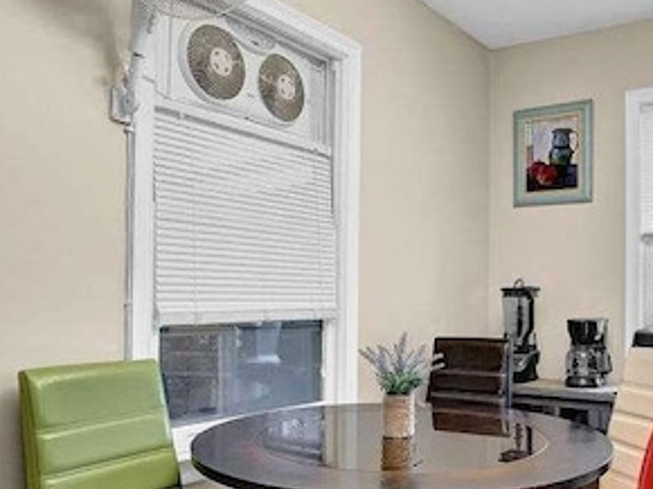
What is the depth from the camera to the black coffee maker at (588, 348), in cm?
326.2
